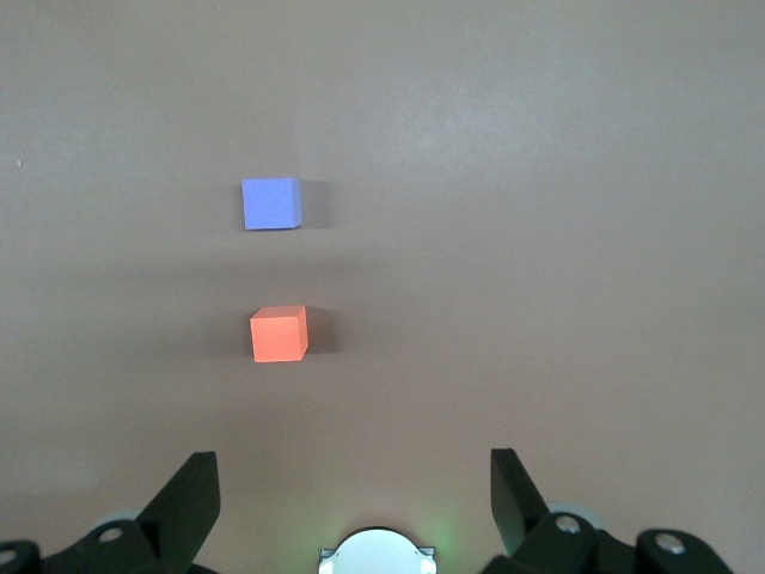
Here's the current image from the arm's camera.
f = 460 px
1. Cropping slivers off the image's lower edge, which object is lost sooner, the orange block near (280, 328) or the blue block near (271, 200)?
the orange block
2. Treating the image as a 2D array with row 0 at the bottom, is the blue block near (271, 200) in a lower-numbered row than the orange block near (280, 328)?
no
